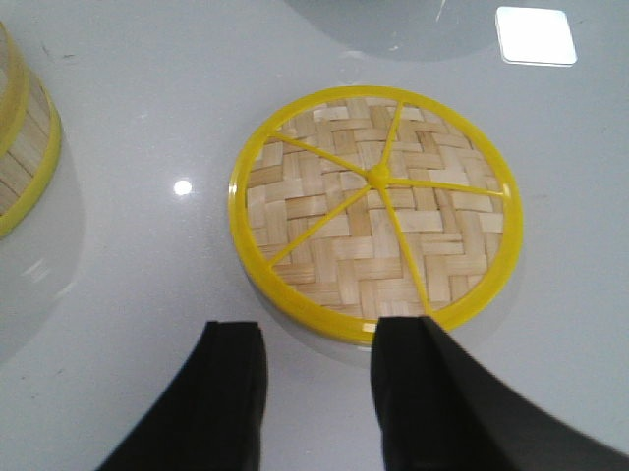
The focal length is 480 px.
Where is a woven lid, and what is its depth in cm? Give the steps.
Pixel: (374, 205)
Edges: (233, 236), (515, 186)
Span in pixels = √((515 − 233)² + (236 − 186)²) = 286 px
True span ≈ 21.9 cm
Distance from the camera = focal length × true span ÷ span in pixels = 480 × 21.9 ÷ 286 = 36.8 cm
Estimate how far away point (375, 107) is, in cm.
40.2
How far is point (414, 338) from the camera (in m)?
0.10
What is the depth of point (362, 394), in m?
0.32
